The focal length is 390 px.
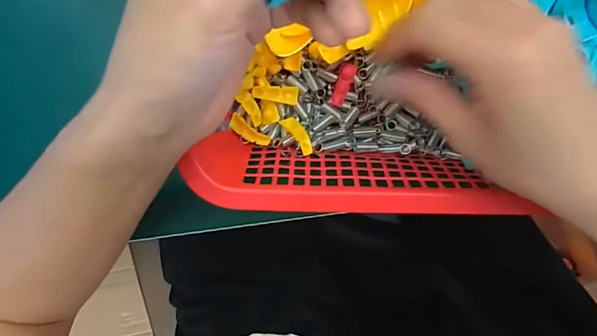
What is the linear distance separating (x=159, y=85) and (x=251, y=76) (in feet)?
0.40

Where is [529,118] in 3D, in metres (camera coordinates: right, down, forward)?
(0.092, -0.020, 0.157)

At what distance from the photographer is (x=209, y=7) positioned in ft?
0.41

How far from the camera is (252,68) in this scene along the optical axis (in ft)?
0.83

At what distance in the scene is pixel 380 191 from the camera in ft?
0.75

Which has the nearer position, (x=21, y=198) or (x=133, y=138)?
(x=133, y=138)

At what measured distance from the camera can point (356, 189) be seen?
0.749 ft

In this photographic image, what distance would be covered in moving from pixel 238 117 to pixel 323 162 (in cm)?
6.4

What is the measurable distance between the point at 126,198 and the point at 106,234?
36 millimetres

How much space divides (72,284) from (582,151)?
26.8 cm

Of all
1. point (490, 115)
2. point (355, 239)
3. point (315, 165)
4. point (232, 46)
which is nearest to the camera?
point (232, 46)

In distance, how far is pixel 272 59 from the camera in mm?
252

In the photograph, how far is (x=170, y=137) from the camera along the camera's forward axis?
0.16m

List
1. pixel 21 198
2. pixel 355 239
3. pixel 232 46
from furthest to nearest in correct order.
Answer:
pixel 355 239, pixel 21 198, pixel 232 46

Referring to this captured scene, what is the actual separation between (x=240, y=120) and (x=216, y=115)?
0.09m

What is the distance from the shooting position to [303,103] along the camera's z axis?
271 mm

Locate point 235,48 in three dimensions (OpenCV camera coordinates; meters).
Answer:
(-0.023, -0.043, 0.142)

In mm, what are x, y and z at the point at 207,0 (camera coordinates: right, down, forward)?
(-28, -52, 123)

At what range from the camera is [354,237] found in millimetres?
419

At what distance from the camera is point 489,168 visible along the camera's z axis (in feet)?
0.60

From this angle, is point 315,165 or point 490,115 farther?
point 315,165

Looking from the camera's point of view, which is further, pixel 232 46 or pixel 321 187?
pixel 321 187

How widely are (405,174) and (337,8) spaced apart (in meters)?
0.12
